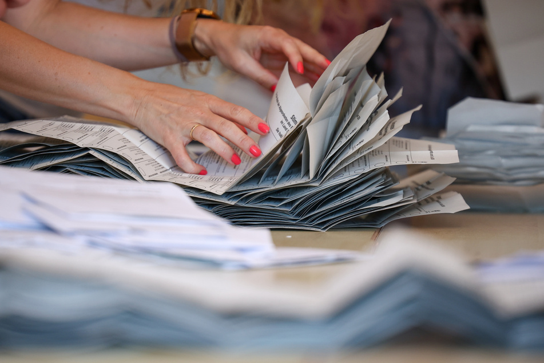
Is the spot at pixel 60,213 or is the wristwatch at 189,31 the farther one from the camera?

The wristwatch at 189,31 is farther.

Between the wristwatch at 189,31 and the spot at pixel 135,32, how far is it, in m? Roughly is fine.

I get 0.08 meters.

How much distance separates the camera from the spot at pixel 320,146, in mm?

Somewhere near 443 millimeters.

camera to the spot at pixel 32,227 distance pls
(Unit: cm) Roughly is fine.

Maybe 35 centimeters.

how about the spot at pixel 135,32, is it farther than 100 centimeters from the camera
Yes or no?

no

